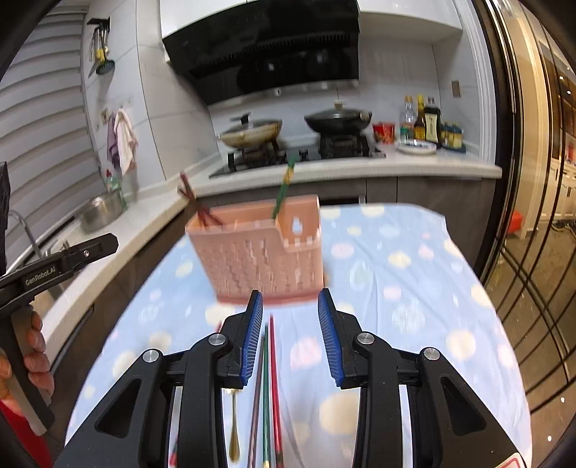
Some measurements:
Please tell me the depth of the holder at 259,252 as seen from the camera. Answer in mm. Its depth is about 292 millimeters.
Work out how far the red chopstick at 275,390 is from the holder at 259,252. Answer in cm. Just about 17.8 centimeters.
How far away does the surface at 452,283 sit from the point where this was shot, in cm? About 30.3 centimeters.
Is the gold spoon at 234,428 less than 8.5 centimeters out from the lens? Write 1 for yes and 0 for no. 0
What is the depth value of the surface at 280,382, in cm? Around 23.3 centimeters.
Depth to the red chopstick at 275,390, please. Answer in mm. That's 223 millimeters.
